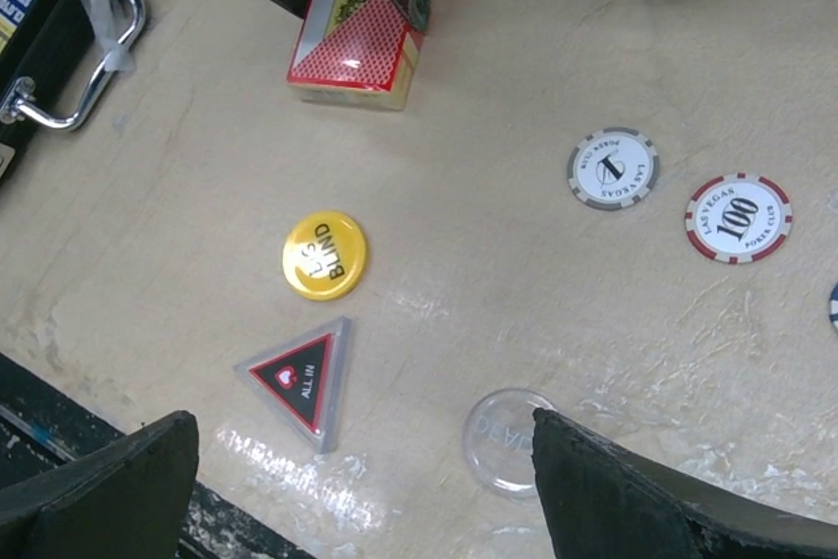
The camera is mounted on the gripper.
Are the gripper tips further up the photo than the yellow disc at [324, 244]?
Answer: No.
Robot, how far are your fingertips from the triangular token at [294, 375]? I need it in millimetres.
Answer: I'd put it at 164 millimetres.
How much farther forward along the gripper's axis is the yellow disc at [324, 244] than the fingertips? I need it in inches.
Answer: About 6.5 inches along the axis.
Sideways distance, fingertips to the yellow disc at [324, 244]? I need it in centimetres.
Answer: Approximately 2.2 centimetres left.
